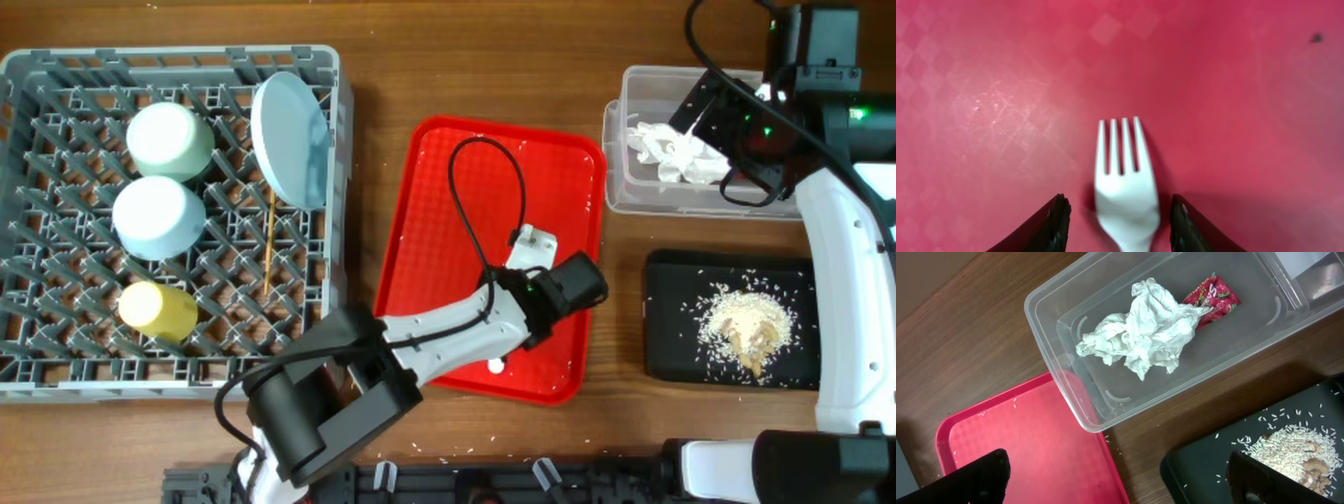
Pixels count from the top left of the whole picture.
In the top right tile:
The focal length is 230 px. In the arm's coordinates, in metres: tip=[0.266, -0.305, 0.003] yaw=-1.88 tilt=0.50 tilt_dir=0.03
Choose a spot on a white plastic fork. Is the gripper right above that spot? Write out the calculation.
White plastic fork: pixel (1126, 197)
Spot straight below the gripper: (1117, 207)
Offset right in the image ≈ 0.004 m
Offset up in the image ≈ 0.004 m
Image right, in the arm's axes = (cos(yaw), sin(yaw)) = (cos(-1.88), sin(-1.88)) = (-0.304, -0.953)
Image up, in the arm's axes = (-sin(yaw), cos(yaw)) = (0.953, -0.304)
Move = offset right × image right + offset up × image up = 0.004 × (-0.304, -0.953) + 0.004 × (0.953, -0.304) = (0.003, -0.005) m
Goal = tip + move = (0.266, -0.305) + (0.003, -0.005) = (0.269, -0.310) m
Distance to move = √(0.003² + (-0.005)²) = 0.006 m
Lined up (within 0.02 m)? 0.006 < 0.02, so yes
